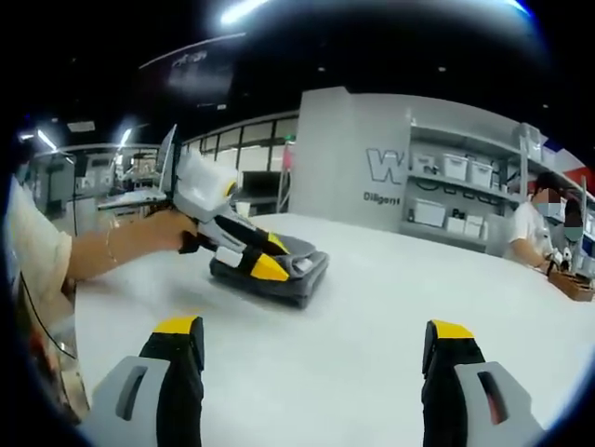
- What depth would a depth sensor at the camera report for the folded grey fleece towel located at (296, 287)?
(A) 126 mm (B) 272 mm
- (B) 272 mm
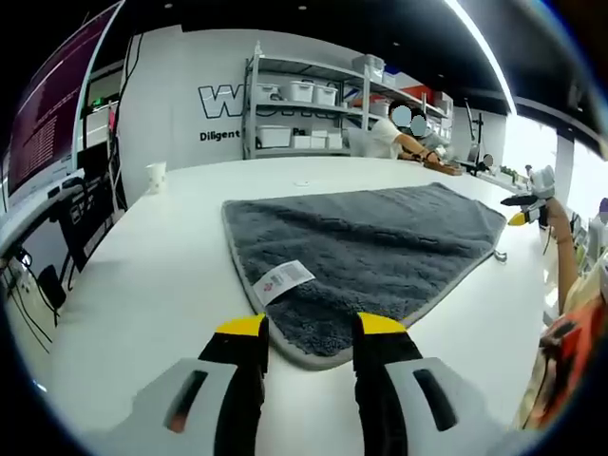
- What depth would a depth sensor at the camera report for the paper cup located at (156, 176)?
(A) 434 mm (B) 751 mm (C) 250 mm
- (A) 434 mm
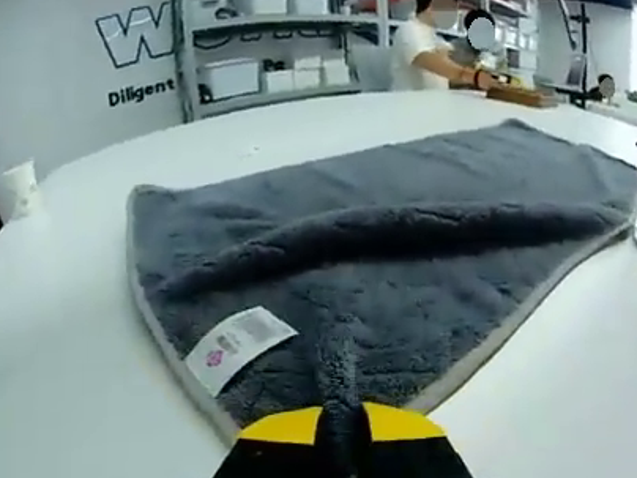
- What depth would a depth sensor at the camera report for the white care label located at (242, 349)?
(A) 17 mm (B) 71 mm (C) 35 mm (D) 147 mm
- (D) 147 mm
